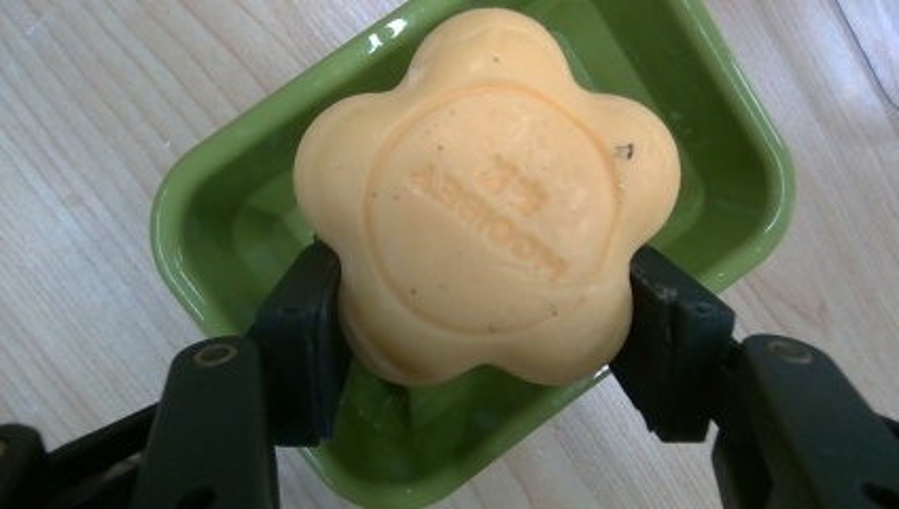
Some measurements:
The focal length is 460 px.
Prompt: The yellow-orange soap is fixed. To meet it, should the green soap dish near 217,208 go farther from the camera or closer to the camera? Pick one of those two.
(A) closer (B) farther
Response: A

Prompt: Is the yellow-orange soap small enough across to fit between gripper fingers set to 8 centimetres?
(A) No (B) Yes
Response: B

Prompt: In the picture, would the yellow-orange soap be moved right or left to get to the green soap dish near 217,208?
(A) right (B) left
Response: B

